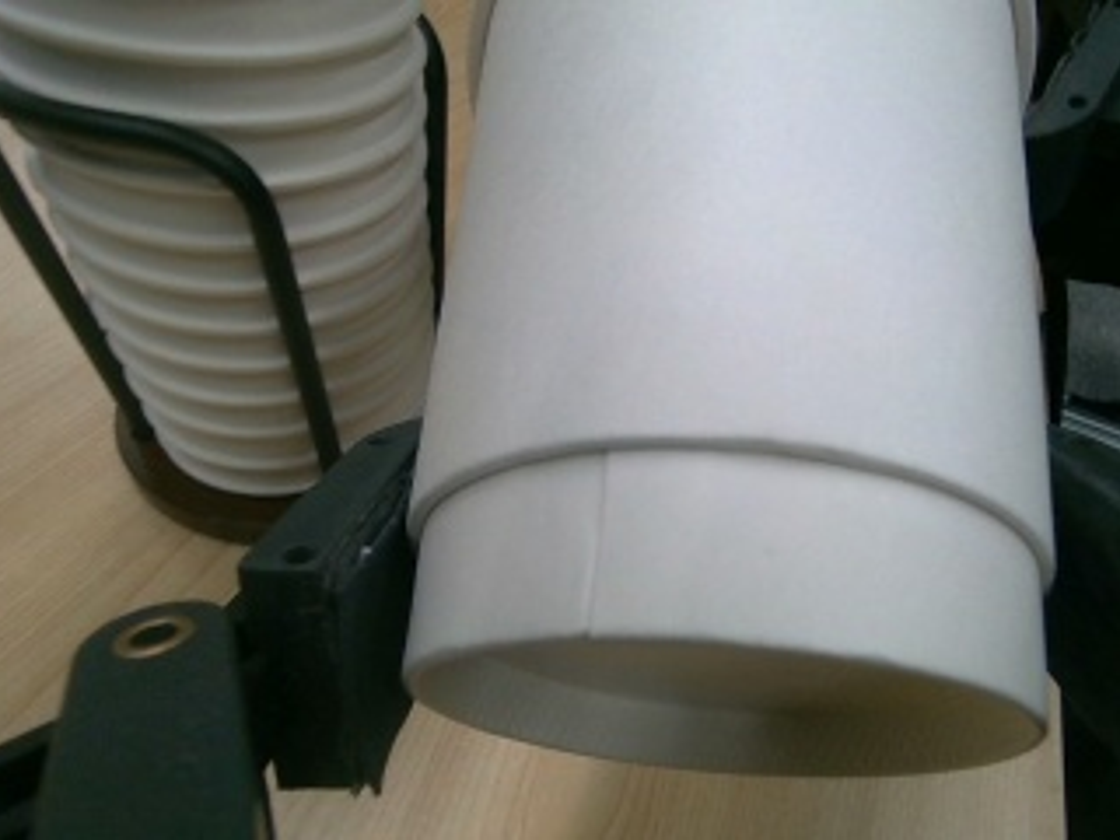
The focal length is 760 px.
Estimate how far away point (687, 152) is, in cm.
6.5
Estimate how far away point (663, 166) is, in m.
0.07
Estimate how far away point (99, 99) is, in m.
0.14
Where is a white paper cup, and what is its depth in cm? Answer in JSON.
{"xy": [733, 502], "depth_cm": 5.6}
